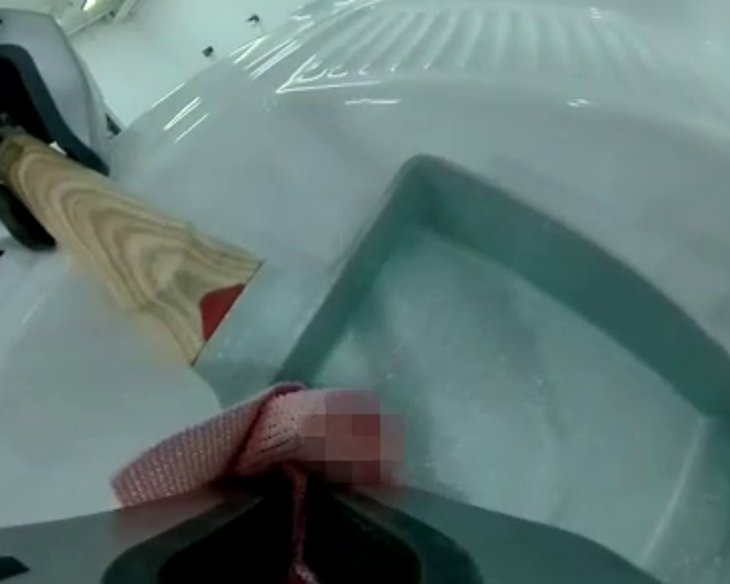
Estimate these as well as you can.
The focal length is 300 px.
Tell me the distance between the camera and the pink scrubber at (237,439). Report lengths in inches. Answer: 3.4 in
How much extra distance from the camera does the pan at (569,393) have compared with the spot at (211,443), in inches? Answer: 1.1 in
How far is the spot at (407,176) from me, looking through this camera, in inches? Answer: 3.9 in
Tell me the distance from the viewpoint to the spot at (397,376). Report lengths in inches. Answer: 4.4 in
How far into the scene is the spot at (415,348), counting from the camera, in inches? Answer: 4.5 in
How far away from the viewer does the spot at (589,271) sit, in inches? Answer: 3.8 in
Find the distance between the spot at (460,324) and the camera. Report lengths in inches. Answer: 4.6 in
